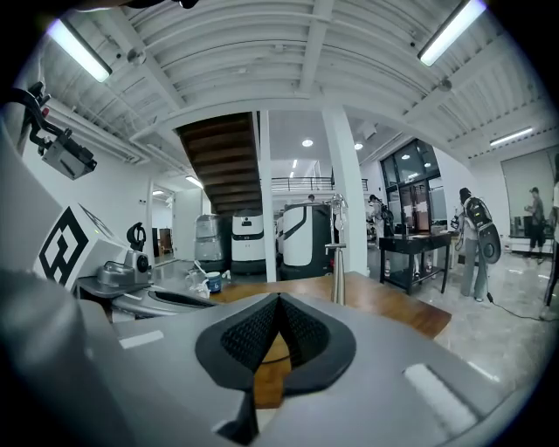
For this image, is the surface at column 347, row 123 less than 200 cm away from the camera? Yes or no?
yes

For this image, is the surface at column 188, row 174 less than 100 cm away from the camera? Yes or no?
no

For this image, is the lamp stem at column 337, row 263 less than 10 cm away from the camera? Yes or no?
no

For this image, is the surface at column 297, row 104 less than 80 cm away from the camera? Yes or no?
no

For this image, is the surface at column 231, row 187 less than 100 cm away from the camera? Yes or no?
no

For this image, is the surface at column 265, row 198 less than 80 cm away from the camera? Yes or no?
no

